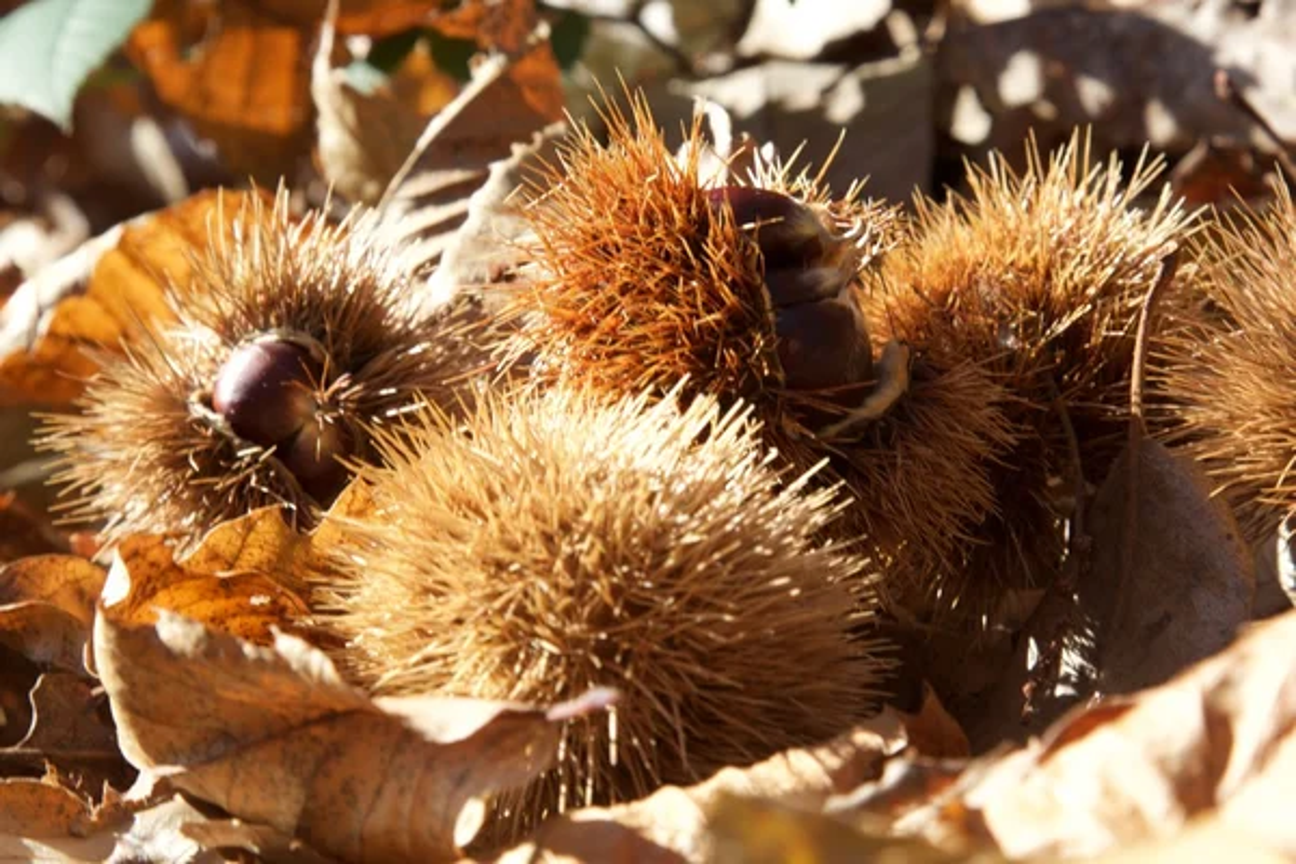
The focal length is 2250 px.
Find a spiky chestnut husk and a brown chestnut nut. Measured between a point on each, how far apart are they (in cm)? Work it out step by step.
Spiky chestnut husk: pixel (605, 588), depth: about 26.3 cm
Brown chestnut nut: pixel (776, 223), depth: about 30.0 cm
Gap in the image plane: about 5.1 cm
Depth gap = 30.0 - 26.3 = 3.7 cm
Straight-line distance = sqrt(gap in the image plane^2 + depth gap^2) = sqrt(5.1^2 + 3.7^2) = 6.3 cm
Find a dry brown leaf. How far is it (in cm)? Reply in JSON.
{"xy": [1163, 573], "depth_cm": 29.8}
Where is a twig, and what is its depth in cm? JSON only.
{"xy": [1137, 437], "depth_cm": 30.4}
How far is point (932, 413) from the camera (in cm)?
30.8
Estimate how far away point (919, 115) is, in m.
0.435
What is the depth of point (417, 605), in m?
0.271
